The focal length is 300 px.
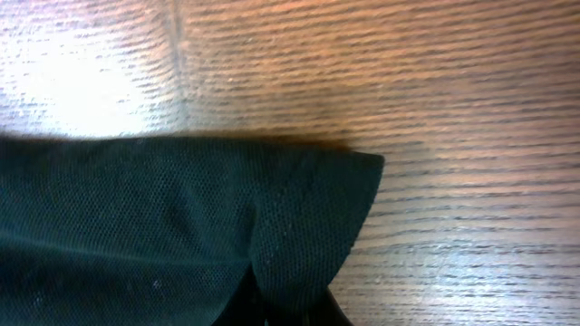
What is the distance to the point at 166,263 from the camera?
10.2cm

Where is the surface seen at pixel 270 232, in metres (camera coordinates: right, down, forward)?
(-0.005, 0.019, 0.080)

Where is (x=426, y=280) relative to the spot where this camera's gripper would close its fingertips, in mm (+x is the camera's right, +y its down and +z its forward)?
(45, 4, 0)

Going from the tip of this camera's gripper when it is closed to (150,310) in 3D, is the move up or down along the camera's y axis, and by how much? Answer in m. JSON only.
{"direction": "down", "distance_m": 0.020}

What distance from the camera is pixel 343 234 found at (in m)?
0.080

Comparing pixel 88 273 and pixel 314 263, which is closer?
pixel 314 263

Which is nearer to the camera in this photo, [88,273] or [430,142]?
[430,142]

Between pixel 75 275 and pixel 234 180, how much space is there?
0.076m

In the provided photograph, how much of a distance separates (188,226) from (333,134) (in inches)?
2.17

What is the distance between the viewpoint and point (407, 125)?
3.39 inches

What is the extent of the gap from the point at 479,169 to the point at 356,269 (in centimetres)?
4.9

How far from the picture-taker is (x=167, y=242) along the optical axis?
3.84 inches

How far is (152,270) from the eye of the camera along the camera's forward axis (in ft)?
0.341

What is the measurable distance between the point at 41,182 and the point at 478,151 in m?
0.138

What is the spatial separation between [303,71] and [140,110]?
0.174 feet

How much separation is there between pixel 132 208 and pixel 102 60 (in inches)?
1.88

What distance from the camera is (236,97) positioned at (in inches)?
3.51

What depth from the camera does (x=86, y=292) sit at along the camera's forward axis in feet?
0.357

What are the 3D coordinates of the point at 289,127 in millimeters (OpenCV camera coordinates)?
(1, -11, 89)

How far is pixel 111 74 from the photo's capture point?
0.092m

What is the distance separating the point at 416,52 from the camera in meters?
0.081

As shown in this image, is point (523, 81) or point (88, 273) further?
point (88, 273)

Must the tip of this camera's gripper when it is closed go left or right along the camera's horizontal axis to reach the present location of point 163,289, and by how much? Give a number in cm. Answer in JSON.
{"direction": "left", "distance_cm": 4.4}

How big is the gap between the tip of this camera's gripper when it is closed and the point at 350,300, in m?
0.025

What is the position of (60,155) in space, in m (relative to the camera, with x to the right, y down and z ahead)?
(-0.077, -0.002, 0.098)
